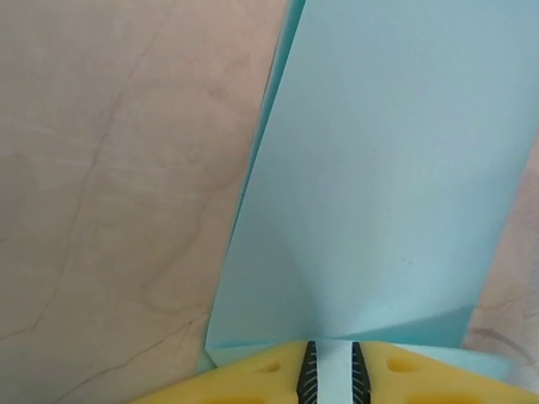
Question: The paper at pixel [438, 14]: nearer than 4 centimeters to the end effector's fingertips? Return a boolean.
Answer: false

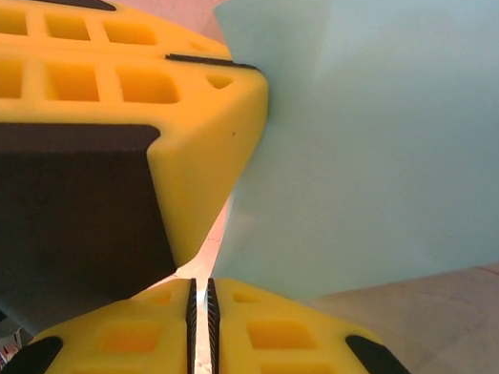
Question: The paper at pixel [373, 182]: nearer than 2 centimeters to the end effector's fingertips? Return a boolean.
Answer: false

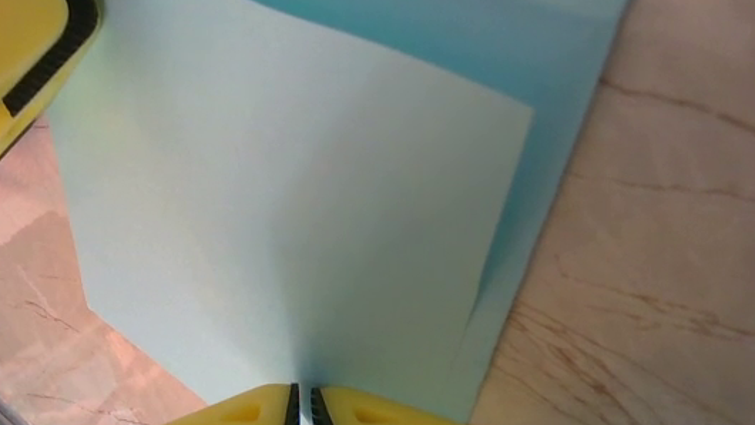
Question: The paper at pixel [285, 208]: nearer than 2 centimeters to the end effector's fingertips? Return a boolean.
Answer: false

